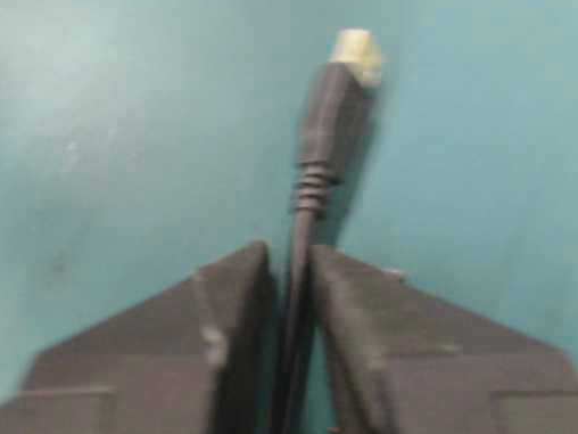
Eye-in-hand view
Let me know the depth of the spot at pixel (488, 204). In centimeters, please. 16.9 cm
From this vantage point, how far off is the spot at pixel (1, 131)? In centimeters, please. 16.0 cm
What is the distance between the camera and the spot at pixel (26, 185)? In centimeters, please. 15.5 cm
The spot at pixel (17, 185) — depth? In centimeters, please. 15.5 cm
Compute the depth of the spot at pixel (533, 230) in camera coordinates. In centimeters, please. 16.8 cm
